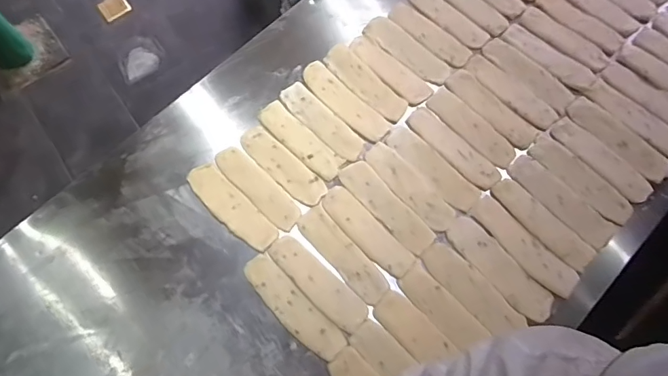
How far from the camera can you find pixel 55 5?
6.625 feet

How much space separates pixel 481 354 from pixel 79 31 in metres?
2.166

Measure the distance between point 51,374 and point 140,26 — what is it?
1660mm

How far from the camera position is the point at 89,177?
2.794 ft

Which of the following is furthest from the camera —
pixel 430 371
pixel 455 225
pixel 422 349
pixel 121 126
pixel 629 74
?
pixel 121 126

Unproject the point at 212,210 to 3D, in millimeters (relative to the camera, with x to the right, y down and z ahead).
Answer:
(-216, 39, 813)

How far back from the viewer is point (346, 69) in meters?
0.916

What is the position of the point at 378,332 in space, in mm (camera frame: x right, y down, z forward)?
(71, 230, 729)

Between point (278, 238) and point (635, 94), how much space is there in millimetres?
722

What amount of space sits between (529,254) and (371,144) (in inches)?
13.14

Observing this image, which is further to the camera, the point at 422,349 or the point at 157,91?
the point at 157,91

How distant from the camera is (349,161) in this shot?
84.5 cm

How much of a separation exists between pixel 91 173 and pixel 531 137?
2.703ft

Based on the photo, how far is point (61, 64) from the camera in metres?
1.899

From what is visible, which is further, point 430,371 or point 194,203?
point 194,203

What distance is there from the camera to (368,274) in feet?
2.500

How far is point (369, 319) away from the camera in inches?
28.98

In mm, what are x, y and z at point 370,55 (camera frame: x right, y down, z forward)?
(74, -267, 924)

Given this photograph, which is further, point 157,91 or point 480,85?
point 157,91

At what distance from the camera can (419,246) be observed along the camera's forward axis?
0.783 metres

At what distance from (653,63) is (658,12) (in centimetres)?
13.4

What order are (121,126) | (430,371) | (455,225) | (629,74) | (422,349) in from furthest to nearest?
(121,126), (629,74), (455,225), (422,349), (430,371)

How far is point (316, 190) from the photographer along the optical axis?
82.6 centimetres
